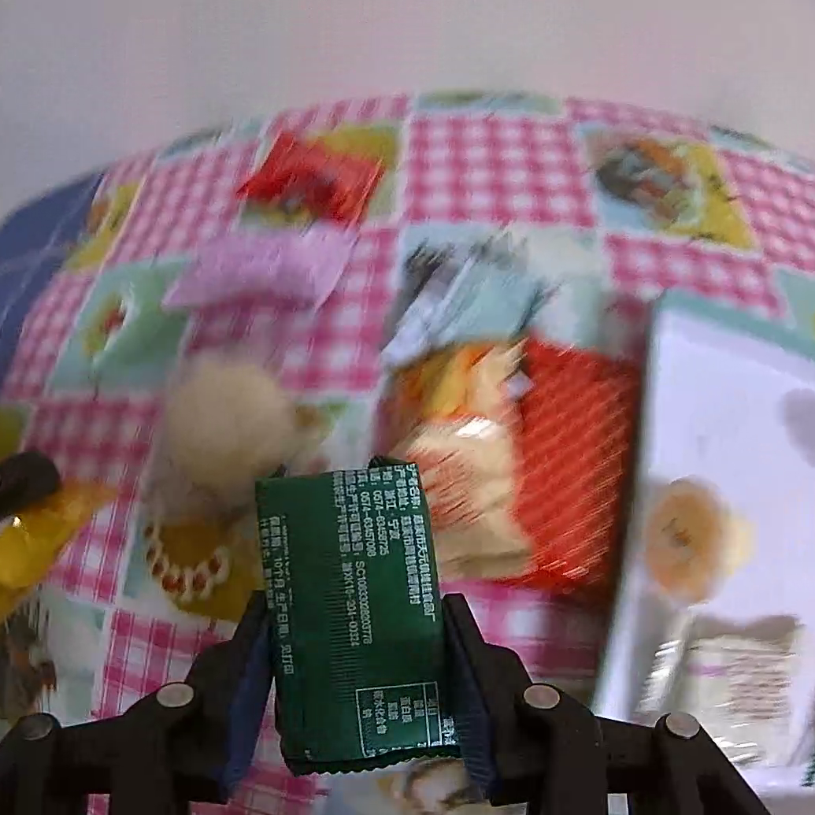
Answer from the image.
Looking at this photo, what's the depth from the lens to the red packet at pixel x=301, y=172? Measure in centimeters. I'd say 23.7cm.
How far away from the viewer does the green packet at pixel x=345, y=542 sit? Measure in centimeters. It's roughly 10.7cm from the lens.
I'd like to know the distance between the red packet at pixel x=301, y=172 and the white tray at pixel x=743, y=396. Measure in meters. Just about 0.264m.
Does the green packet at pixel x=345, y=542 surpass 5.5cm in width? No
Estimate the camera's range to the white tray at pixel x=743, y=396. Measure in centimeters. The white tray at pixel x=743, y=396 sits about 17.6cm away.
